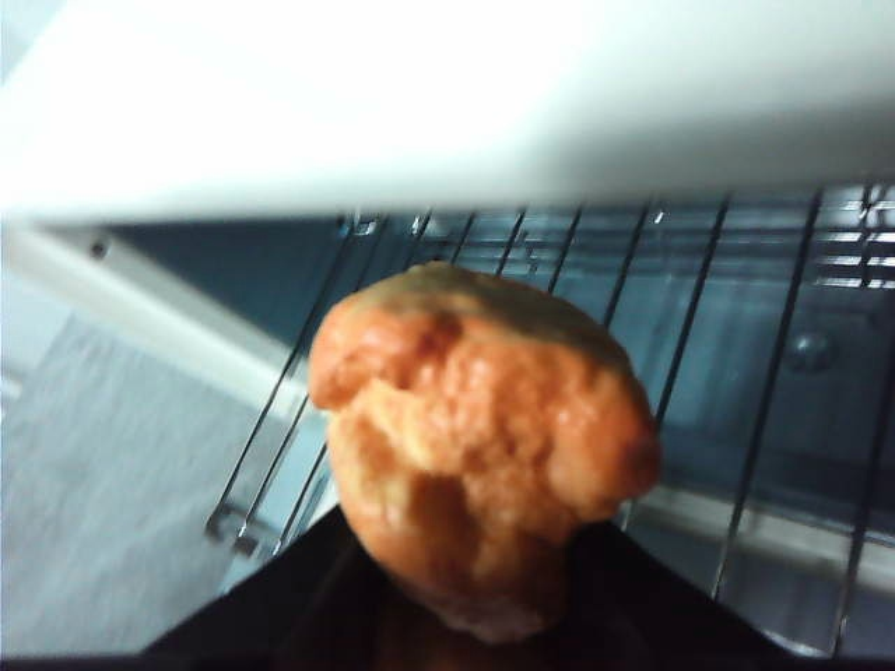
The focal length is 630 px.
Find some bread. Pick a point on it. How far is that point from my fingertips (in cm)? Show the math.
Where the fingertips would meet: at (463, 484), depth ≈ 12.3 cm
Bread: at (477, 421), depth ≈ 7.8 cm
Forward = object depth - fingertip depth = 7.8 - 12.3 = -4.5 cm
Right of the fingertips ≈ 0.1 cm
Down from the fingertips ≈ -1.9 cm
Total distance = √(forward² + right² + down²) = √((-4.5)² + 0.1² + (-1.9)²) = 4.9 cm
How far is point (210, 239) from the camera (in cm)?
23.4
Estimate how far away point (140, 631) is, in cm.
35.1
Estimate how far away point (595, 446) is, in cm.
7.9
